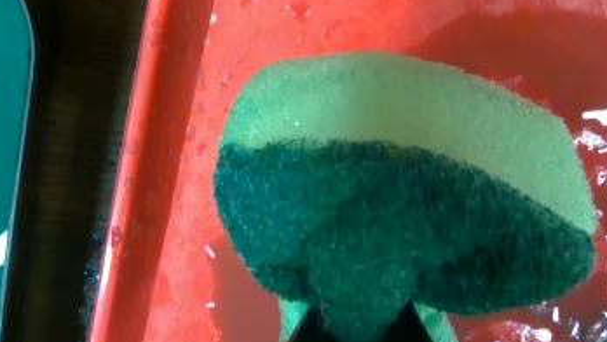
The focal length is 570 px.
**Do you know how wide the green sponge located at (403, 192) is?**
Approximately 5.5 centimeters

**What's the distance to the green sponge located at (403, 192) from the camera position?**
Approximately 7.8 centimeters

